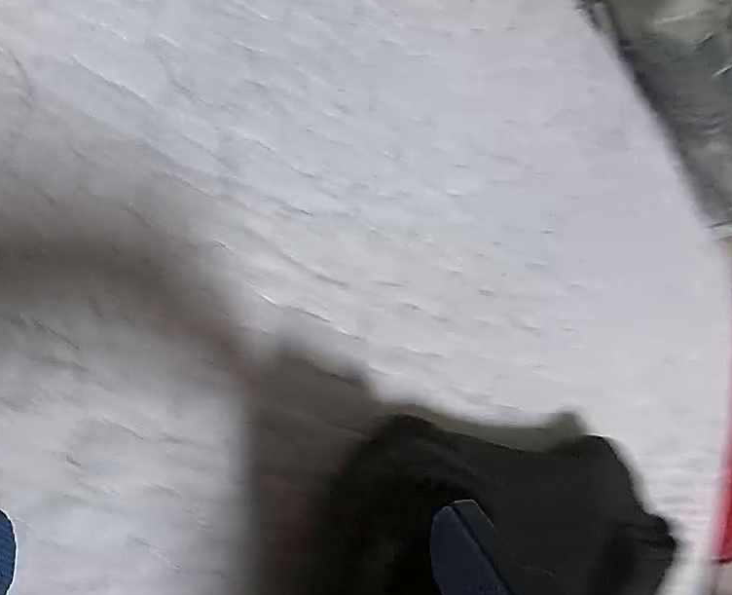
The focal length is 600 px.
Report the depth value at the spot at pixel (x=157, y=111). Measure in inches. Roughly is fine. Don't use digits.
six inches
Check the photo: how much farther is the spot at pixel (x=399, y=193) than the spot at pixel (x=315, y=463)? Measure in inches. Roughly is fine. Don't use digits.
two inches
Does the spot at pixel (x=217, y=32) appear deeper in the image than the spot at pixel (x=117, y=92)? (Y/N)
Y
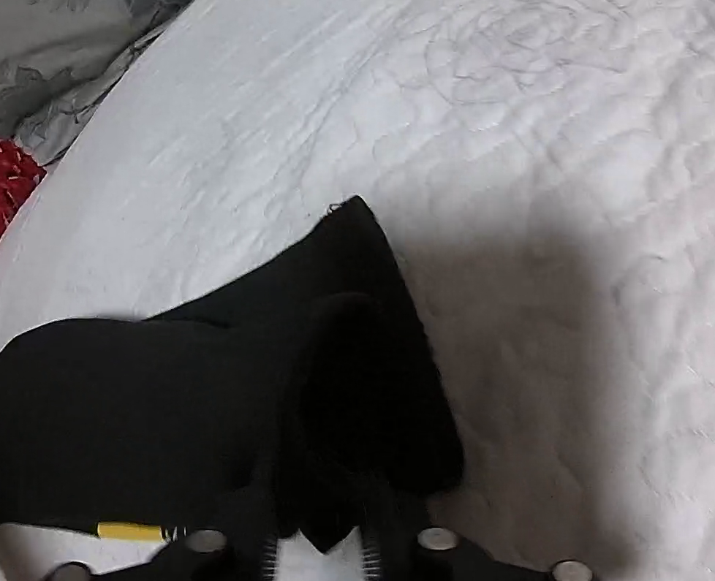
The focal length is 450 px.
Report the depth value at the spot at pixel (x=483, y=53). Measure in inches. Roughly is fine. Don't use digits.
six inches
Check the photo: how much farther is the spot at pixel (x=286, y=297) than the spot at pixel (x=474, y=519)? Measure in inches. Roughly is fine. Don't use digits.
two inches
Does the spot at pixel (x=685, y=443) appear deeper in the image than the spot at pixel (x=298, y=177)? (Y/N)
N
